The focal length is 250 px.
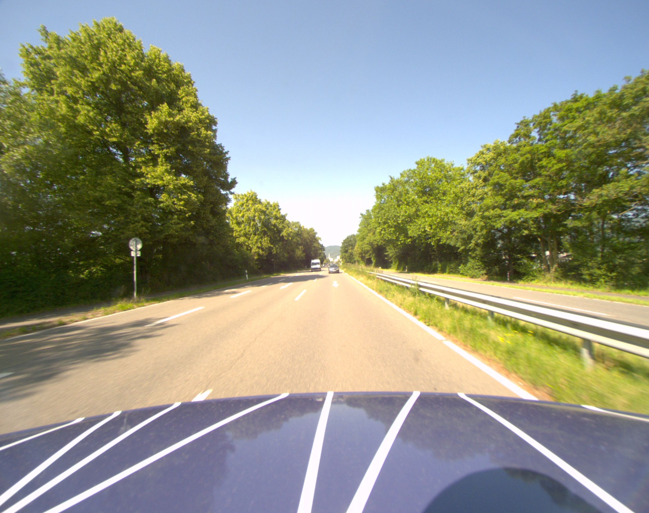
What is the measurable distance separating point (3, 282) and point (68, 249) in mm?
2418

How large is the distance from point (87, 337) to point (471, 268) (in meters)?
31.8

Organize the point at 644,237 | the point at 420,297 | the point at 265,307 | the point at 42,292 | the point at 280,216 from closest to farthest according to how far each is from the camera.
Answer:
1. the point at 420,297
2. the point at 265,307
3. the point at 42,292
4. the point at 644,237
5. the point at 280,216

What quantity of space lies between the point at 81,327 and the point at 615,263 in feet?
82.7

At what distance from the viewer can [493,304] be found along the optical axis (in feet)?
34.1

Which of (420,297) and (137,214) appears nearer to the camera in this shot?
(420,297)

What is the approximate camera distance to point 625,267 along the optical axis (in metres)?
13.8

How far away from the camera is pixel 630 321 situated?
7.51 metres

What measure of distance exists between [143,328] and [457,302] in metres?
8.90

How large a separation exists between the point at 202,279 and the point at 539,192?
1218 inches

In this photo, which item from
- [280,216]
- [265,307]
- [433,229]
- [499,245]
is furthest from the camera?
[280,216]

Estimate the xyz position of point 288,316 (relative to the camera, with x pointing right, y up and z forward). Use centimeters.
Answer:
(-114, -192, 811)

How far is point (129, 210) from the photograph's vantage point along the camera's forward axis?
14316 mm

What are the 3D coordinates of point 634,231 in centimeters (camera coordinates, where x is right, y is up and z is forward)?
(1920, 152, 1533)

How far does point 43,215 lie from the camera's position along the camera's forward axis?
1187cm

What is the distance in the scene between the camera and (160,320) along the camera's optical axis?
345 inches

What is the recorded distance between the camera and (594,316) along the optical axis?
8.13m

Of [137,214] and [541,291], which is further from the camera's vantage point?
[541,291]

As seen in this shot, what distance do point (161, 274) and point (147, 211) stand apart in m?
8.70

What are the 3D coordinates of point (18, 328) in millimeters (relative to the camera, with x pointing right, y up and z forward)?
(-10187, -2394, 8688)

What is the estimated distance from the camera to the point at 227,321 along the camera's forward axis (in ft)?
26.3

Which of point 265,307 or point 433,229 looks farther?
point 433,229

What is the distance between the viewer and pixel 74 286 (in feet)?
44.9
